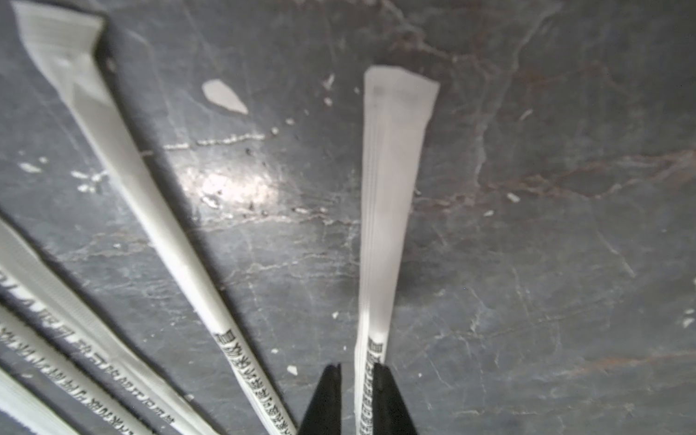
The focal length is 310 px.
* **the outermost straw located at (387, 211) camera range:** 8.2 centimeters.
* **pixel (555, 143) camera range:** 7.1 centimeters.
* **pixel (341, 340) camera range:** 11.8 centimeters.
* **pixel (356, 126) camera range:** 6.8 centimeters.
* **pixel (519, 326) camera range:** 11.6 centimeters.
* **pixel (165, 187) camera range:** 7.7 centimeters.
